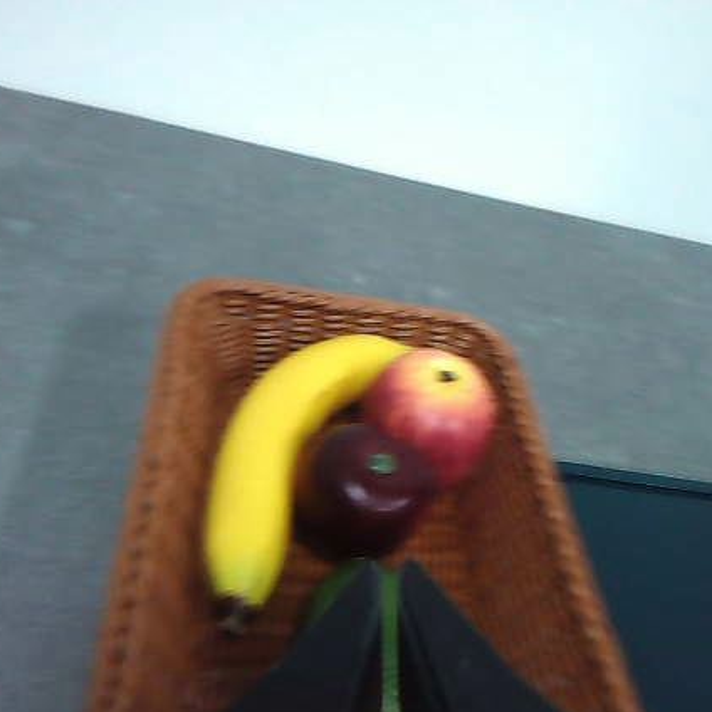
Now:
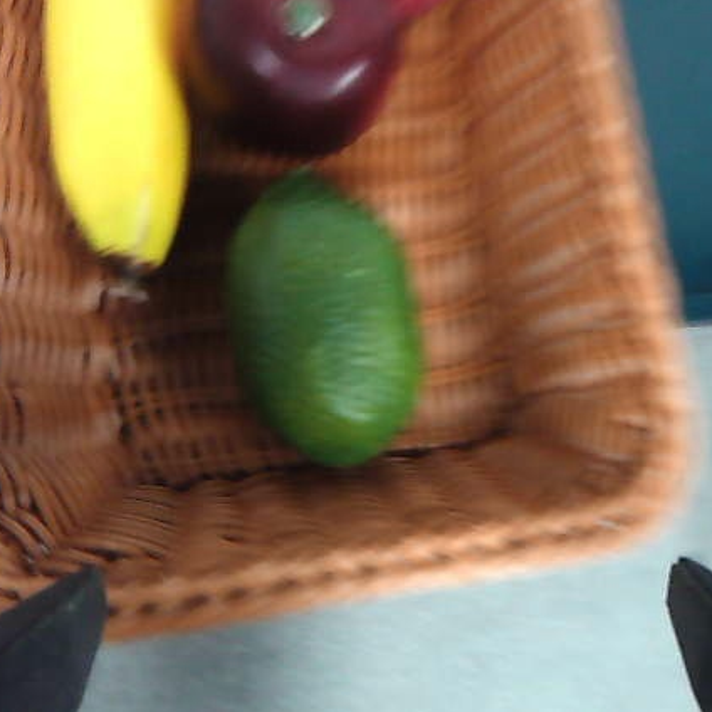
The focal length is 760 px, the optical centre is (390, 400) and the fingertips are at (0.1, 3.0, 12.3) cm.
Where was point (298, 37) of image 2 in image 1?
[375, 476]
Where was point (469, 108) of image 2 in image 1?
[470, 552]
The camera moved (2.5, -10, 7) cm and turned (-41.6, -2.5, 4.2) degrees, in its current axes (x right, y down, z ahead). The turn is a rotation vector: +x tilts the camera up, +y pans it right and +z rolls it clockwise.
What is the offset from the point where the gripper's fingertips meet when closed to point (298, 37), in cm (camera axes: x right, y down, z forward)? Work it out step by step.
Same point in image 1: (375, 476)
Lens distortion: small
Without the rotation = (375, 476) rotated by (41.6, 2.5, -4.2) degrees = (393, -150)
Parallax in y = -150 - 37 = -187 px
Pixels from centre = -150 - 400 = -550 px
Depth = (focal length * move down - pixels from centre * move ahead) / parallax = (760 * (-10) - (-550) * 7) / (-187) = (-7600 - (-3850)) / (-187) = -3750 / (-187) = 20.1 cm
Right of the camera = (x - centre x) * depth / focal length = (298 - 390) * 20.1 / 760 = -2.4 cm
Down from the camera = (y - centre y) * depth / focal length = (37 - 400) * 20.1 / 760 = -9.6 cm
Offset = (right, down, depth) - fingertips = (-2.4, -9.6, 20.1) - (0.1, 3.0, 12.3) = (-2.5, -12.6, 7.8) cm
Would the fingertips close on that exact spot? no
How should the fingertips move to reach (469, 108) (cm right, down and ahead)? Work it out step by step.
Same point in image 1: (470, 552)
Lens distortion: small
Without the rotation = (470, 552) rotated by (41.6, 2.5, -4.2) degrees = (508, -54)
Parallax in y = -54 - 108 = -162 px
Pixels from centre = -54 - 400 = -454 px
Depth = (focal length * move down - pixels from centre * move ahead) / parallax = (760 * (-10) - (-454) * 7) / (-162) = (-7600 - (-3178)) / (-162) = -4422 / (-162) = 27.3 cm
Right of the camera = (x - centre x) * depth / focal length = (469 - 390) * 27.3 / 760 = 2.8 cm
Down from the camera = (y - centre y) * depth / focal length = (108 - 400) * 27.3 / 760 = -10.5 cm
Offset = (right, down, depth) - fingertips = (2.8, -10.5, 27.3) - (0.1, 3.0, 12.3) = (2.7, -13.5, 15.0) cm
Would the fingertips close on that exact spot? no
